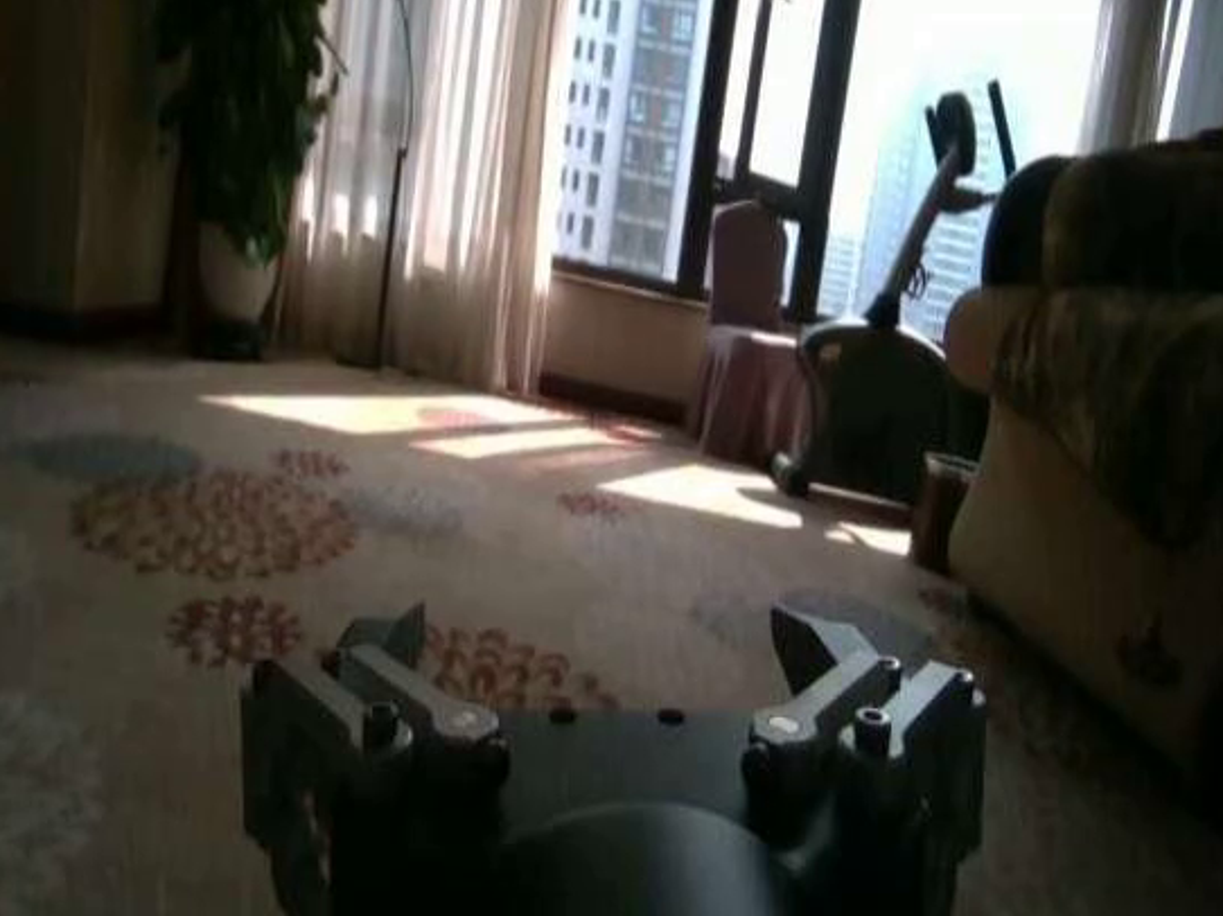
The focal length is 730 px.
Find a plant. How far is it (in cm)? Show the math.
Pixel: (240, 7)
Opposite edges: (158, 56), (326, 37)
Size in pixels = √((326 − 158)² + (56 − 37)²) = 169 px
Actual size ≈ 64.6 cm
Distance = focal length × actual size / size in pixels = 730 × 64.6 / 169 = 279.0 cm
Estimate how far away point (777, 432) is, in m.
3.166
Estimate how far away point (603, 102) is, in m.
3.727
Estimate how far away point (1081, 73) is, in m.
3.697
